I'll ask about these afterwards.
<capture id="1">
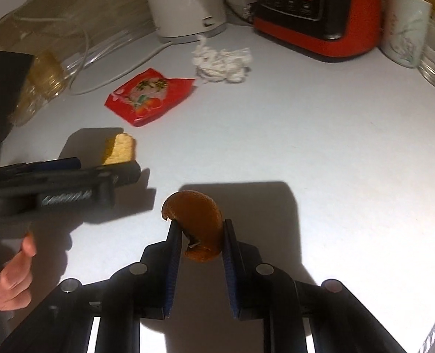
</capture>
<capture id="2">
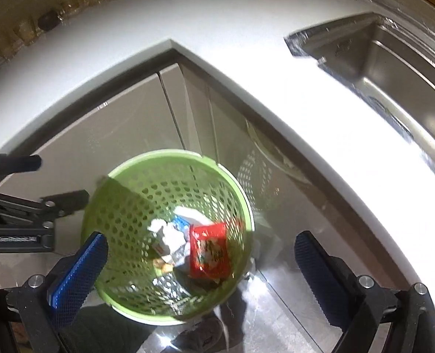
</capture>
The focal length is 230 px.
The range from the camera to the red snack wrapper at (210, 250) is 46.9 centimetres.
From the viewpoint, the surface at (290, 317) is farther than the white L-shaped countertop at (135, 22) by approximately 48.4 centimetres.
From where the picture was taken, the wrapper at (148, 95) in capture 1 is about 26.5 centimetres away.
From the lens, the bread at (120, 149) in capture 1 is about 22.1 centimetres away.
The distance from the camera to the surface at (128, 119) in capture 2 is 35.0 centimetres.
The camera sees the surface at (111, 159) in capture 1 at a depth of 21.6 centimetres.
